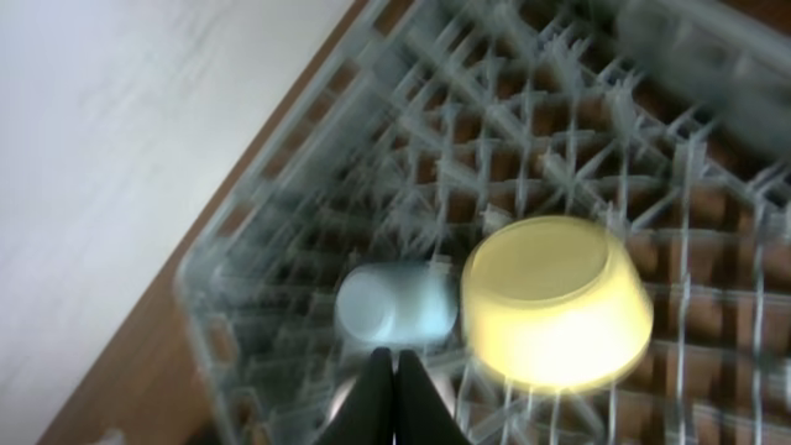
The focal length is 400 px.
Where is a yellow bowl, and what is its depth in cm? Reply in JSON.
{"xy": [559, 310], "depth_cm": 23.6}
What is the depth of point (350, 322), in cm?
30.3
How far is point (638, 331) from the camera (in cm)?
23.1
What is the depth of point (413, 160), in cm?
40.7
